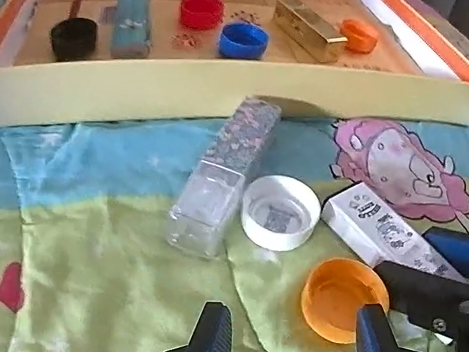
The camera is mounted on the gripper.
Operator: If this image loads line by line from the bottom up, which of the white cap at 279,215 or the orange cap at 340,284 appears on screen first?
Robot: the orange cap
Operator: Where should a robot be, left or right of the orange cap at 340,284, to pull it away from the side edge of the picture it's nearest?
Robot: left
